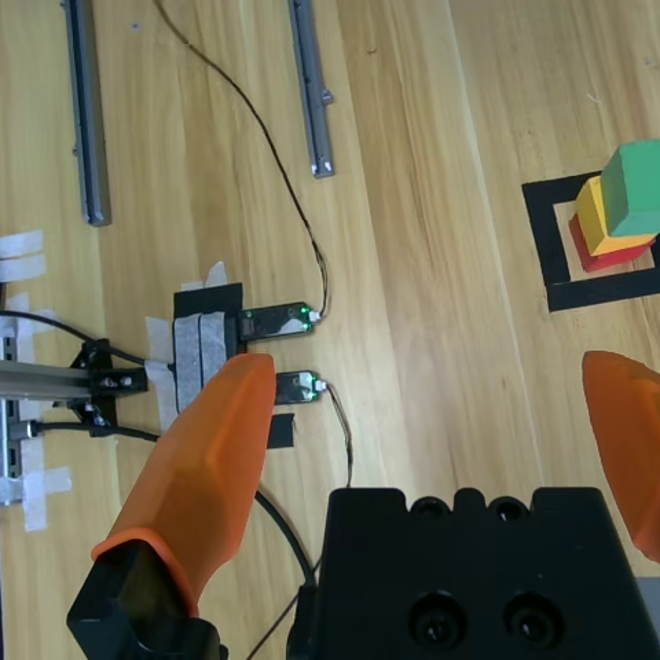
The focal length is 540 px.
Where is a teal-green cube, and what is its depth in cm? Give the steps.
Location: (651, 179)
Endpoints: (645, 140), (659, 231)
Apparent span = sqrt((659 - 645)^2 + (231 - 140)^2) = 92 px
True span ≈ 5.1 cm
Depth = focal length * true span / apparent span = 540 * 5.1 / 92 = 29.9 cm
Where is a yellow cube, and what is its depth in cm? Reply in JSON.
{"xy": [590, 202], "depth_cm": 33.3}
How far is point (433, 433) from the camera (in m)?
0.394
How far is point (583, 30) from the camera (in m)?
0.426
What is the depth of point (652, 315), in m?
0.392
